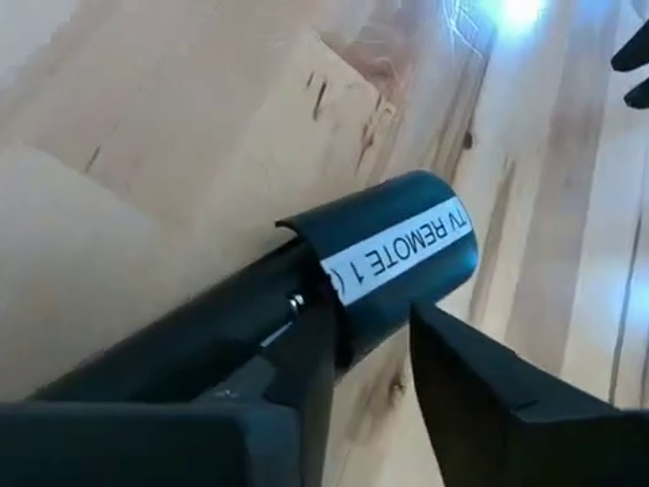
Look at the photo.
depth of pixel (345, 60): 0.154 metres
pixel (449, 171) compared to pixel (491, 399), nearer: Pixel (491, 399)
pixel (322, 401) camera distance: 0.082 metres
